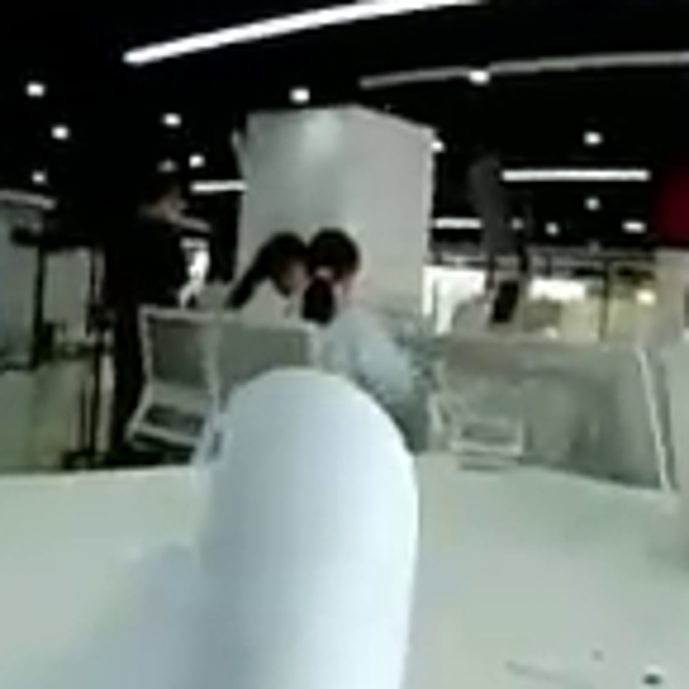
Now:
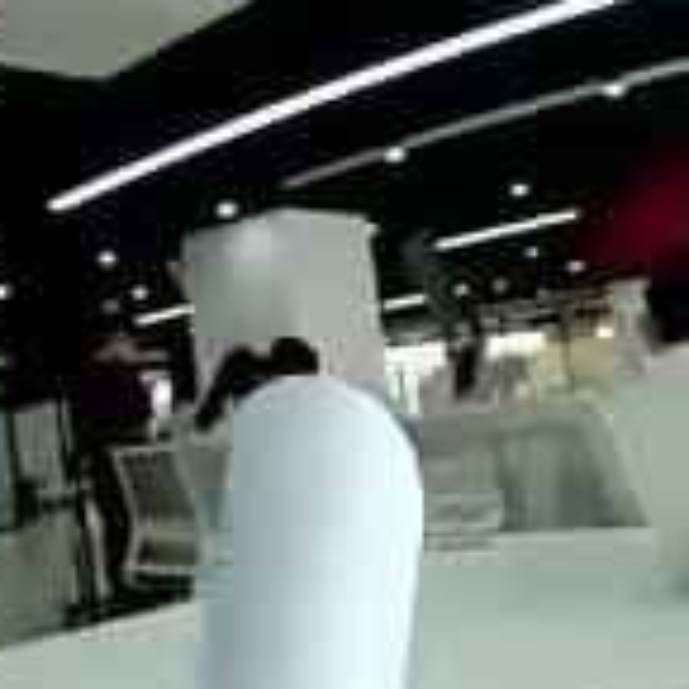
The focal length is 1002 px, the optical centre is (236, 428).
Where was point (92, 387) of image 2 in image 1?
[132, 242]
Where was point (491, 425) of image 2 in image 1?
[518, 359]
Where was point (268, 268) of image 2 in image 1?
[328, 161]
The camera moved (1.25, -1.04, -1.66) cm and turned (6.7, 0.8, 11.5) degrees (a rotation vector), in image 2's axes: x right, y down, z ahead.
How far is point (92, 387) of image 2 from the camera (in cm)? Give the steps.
Match in image 1: (132, 242)
Lens distortion: small
Corrected for the turn = (132, 242) rotated by (-6.7, -0.8, -11.5) degrees = (96, 386)
Disparity in x = 96 − 92 = 4 px, too small to triangulate
Depth by eye ≈ 416.7 cm
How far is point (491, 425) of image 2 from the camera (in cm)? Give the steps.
Match in image 1: (518, 359)
Lens distortion: too large to triangulate
Depth by eye ≈ 111.5 cm
